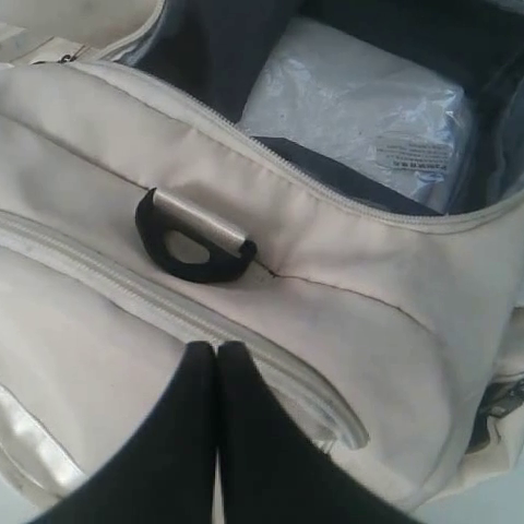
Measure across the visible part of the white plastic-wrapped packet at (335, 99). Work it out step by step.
Physical span ≈ 16.7 cm
Endpoints: (263, 70), (465, 152)
Apparent span = √((465 − 263)² + (152 − 70)²) = 218 px
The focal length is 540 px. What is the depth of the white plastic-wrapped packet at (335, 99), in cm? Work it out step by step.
Depth = focal length × physical span / apparent span = 540 × 16.7 / 218 = 41.4 cm
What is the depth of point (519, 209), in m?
0.22
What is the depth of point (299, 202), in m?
0.21
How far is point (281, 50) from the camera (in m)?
0.45
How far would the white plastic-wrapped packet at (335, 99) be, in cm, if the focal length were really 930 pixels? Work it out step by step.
Depth = focal length × physical span / apparent span = 930 × 16.7 / 218 = 71.2 cm
